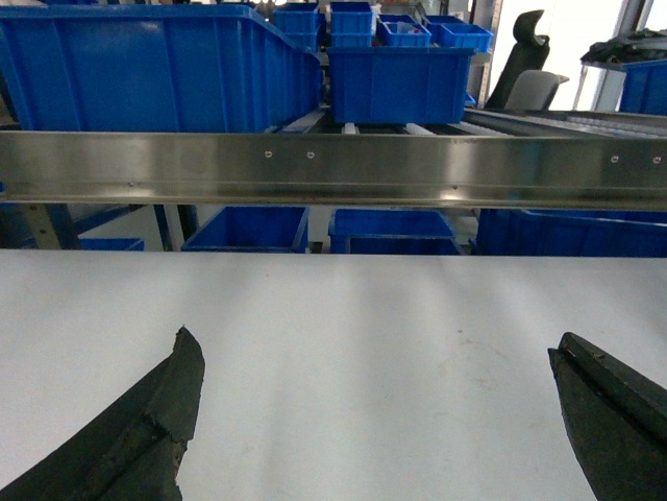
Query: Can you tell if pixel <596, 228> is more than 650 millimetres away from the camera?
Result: yes
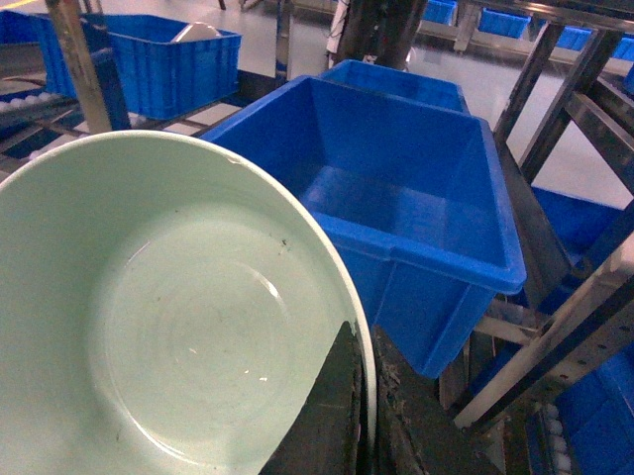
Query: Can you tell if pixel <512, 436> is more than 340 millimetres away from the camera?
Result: yes
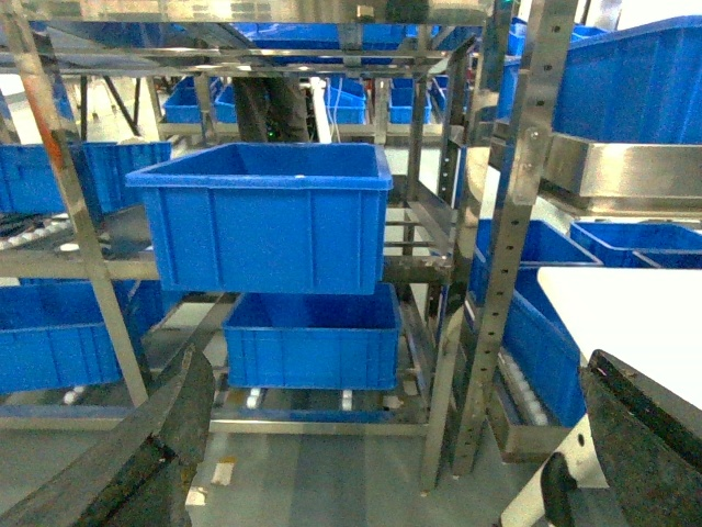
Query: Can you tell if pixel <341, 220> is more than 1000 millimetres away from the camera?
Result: no
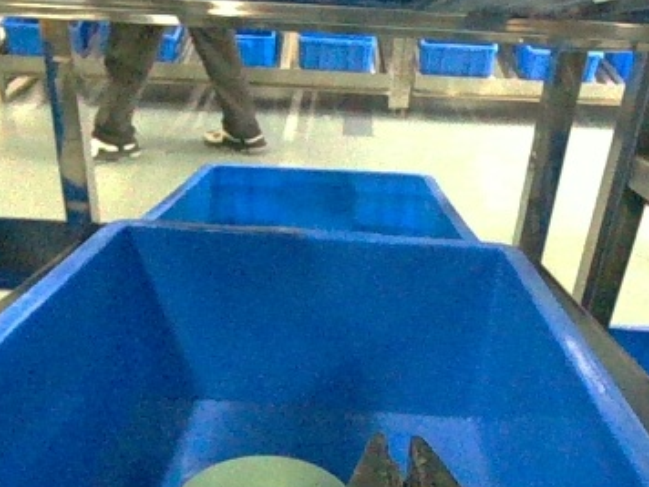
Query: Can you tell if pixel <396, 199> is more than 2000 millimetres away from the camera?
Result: no
